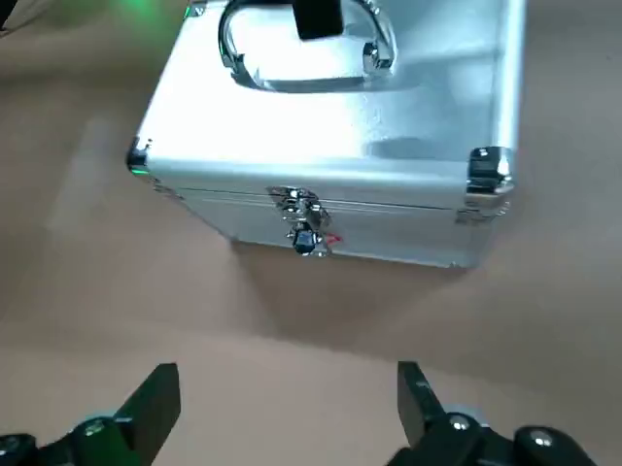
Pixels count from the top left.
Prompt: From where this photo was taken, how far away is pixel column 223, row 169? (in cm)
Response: 23.5

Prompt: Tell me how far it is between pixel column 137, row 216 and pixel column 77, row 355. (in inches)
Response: 6.4

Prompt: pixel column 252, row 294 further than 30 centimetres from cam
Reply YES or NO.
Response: YES

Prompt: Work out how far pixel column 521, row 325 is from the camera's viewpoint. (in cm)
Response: 29.3

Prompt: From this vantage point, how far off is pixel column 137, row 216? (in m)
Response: 0.444

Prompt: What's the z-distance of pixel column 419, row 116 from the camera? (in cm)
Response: 20.6

